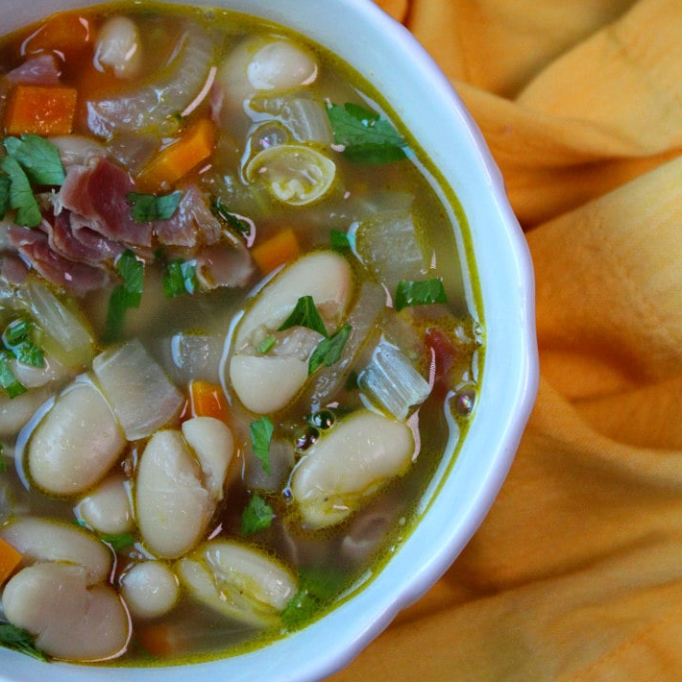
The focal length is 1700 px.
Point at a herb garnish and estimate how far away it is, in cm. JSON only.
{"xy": [365, 134], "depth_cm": 25.5}
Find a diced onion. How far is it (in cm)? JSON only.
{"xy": [393, 382], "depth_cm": 25.3}
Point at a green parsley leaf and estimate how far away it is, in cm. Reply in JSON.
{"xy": [2, 635], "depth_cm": 24.6}
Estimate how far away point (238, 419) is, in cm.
25.3
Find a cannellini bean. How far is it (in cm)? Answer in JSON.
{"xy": [171, 497], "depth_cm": 24.6}
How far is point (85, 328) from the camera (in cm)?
25.3
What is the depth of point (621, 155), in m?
0.284
